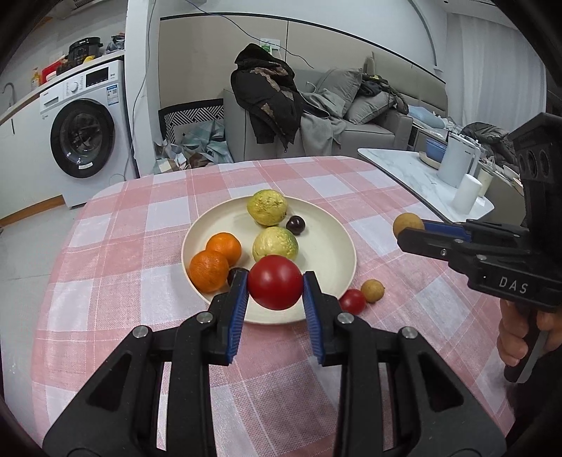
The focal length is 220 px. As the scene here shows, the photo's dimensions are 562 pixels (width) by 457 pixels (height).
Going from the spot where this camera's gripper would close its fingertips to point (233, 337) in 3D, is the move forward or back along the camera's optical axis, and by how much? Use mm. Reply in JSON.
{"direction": "back", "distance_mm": 54}

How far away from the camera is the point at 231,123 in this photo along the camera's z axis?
1.661m

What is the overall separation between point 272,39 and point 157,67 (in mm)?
1091

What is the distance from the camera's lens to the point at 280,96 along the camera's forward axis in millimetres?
1157

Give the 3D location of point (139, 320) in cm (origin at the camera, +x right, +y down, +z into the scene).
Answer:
(-17.7, 12.8, 21.8)

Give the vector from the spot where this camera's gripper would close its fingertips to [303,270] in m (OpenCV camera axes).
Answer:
(0.040, 0.036, 0.175)

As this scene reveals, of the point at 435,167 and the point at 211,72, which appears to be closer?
the point at 435,167

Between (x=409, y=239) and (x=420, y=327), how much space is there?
18.6 centimetres

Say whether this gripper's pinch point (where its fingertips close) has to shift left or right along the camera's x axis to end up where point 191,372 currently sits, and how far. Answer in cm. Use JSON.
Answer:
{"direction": "left", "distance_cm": 2.6}

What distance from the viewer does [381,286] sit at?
25.5 centimetres

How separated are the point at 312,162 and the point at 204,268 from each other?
486mm

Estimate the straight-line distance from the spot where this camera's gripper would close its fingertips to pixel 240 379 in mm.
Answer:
148

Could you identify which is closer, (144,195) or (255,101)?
(144,195)

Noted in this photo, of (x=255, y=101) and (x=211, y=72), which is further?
(x=211, y=72)

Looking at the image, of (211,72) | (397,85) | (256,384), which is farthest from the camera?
(397,85)

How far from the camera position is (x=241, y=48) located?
151.7 centimetres

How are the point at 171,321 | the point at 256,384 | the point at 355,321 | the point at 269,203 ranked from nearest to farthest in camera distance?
the point at 355,321 < the point at 256,384 < the point at 171,321 < the point at 269,203

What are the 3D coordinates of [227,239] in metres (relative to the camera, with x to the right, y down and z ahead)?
(-0.067, 0.025, 0.293)

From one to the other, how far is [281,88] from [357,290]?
141.0 centimetres

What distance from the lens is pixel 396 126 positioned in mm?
1709

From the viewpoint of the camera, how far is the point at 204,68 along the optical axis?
152.9cm

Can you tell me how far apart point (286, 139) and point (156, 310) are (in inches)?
50.29

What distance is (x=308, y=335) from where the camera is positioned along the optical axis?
9.06 inches

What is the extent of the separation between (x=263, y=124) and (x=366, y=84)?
46.76 inches

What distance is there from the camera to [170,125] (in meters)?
1.810

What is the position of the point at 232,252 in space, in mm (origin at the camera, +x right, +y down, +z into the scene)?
(-59, 42, 286)

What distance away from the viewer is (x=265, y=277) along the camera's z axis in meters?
0.117
